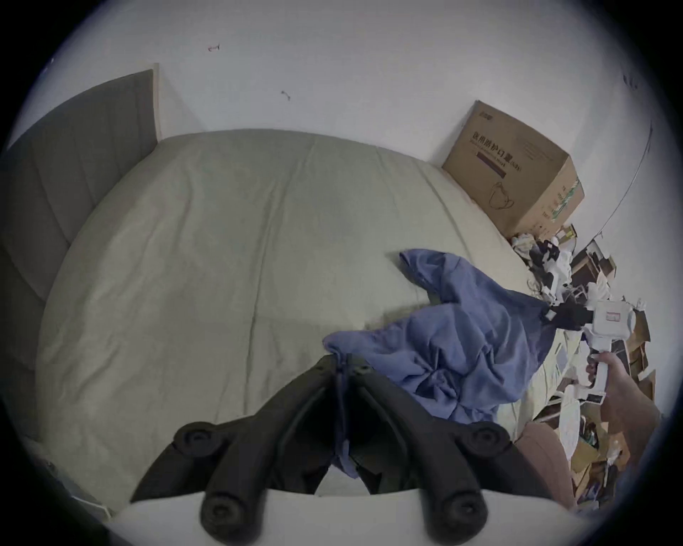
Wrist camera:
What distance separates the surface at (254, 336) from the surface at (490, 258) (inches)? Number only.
26

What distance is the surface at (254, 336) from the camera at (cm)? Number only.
23

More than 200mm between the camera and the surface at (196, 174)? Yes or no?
yes

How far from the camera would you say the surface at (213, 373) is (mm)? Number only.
190

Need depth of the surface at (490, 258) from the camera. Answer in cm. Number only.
52

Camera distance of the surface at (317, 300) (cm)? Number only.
29

